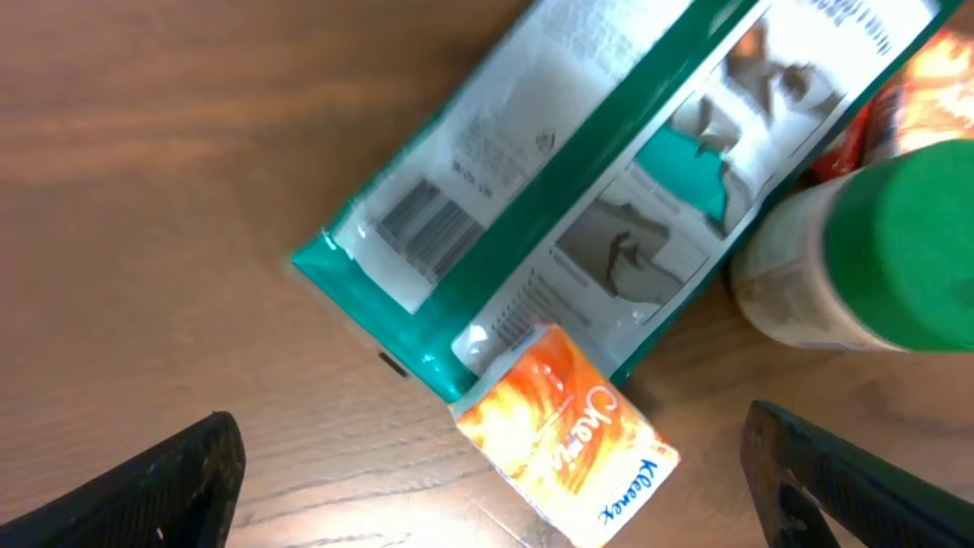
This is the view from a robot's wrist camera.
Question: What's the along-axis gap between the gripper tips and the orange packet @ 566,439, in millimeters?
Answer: 62 millimeters

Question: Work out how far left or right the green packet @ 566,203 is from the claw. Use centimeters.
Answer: right by 3 centimeters

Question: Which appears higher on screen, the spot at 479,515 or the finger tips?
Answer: the finger tips

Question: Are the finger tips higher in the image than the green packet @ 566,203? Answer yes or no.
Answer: no

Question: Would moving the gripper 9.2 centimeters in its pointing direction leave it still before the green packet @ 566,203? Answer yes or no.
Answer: yes

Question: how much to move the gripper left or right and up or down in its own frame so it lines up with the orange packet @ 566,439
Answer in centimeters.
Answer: right by 3 centimeters / down by 5 centimeters

